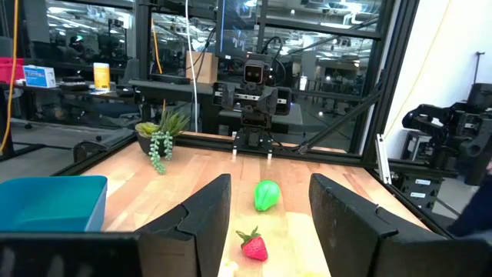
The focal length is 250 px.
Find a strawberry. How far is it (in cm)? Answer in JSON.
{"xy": [254, 247], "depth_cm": 33.9}
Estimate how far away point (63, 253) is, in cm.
3.5
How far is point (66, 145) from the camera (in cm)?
277.7
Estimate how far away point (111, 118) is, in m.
3.129
